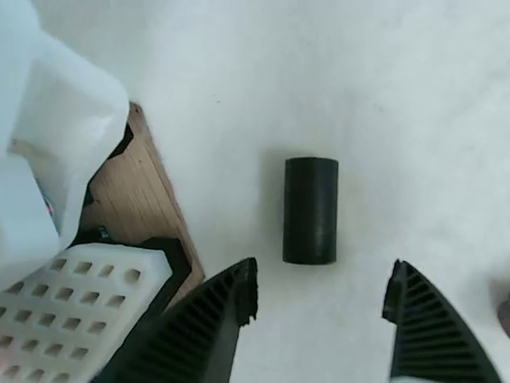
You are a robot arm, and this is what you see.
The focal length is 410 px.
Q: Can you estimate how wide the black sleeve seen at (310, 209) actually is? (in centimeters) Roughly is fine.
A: I'd put it at 2 centimeters.
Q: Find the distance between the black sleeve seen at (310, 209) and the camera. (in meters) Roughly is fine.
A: That's 0.13 meters.
